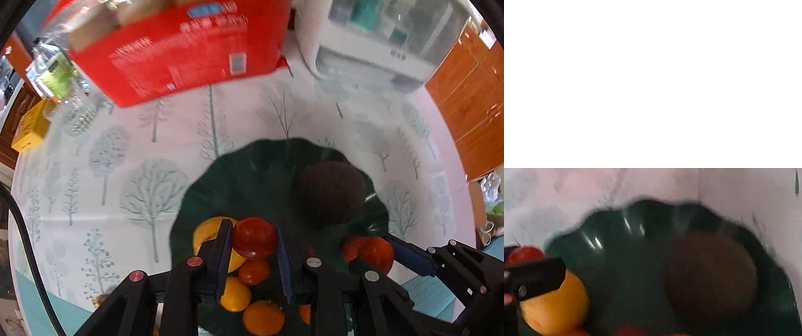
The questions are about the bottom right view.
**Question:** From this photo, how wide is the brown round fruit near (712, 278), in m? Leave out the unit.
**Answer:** 0.059

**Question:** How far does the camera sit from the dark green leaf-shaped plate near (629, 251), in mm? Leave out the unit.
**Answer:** 238

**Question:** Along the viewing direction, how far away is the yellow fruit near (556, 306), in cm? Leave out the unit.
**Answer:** 18.7

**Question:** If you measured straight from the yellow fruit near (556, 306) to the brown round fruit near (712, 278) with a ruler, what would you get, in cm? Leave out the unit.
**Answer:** 11.1

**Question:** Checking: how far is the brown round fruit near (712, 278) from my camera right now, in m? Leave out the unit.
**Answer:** 0.164

